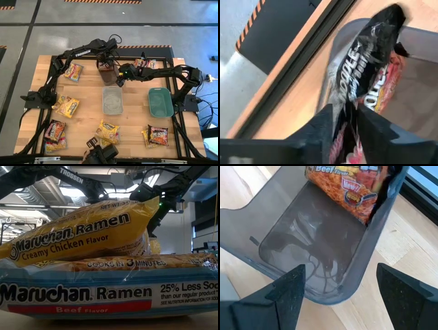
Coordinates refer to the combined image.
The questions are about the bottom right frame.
Distance from the fingertips to the grey bin located at (370, 251): 0.100 m.
